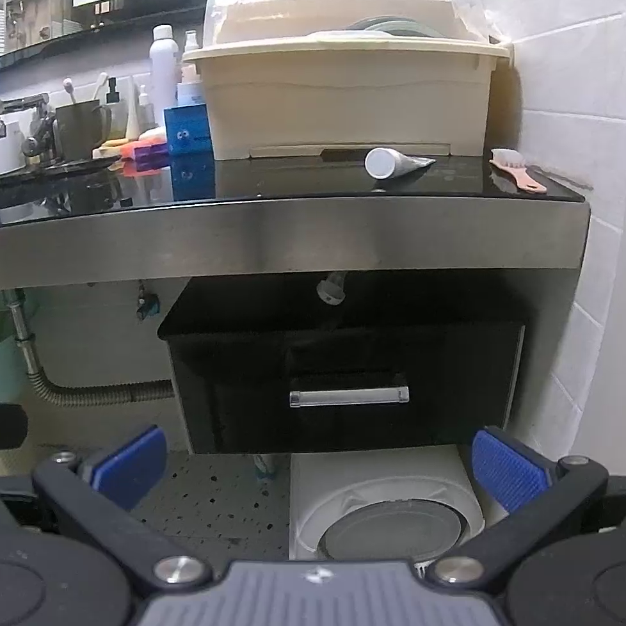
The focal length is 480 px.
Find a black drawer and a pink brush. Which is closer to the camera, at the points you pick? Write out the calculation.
Black drawer: pixel (342, 365), depth ≈ 58.6 cm
Pink brush: pixel (516, 168), depth ≈ 50.7 cm
Depths: 50.7 < 58.6
Closer: pink brush
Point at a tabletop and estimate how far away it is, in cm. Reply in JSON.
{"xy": [260, 232], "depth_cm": 43.9}
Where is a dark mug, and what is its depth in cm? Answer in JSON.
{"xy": [77, 128], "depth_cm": 81.4}
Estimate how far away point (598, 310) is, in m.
0.427
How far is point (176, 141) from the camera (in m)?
0.705
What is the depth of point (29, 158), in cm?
87.3
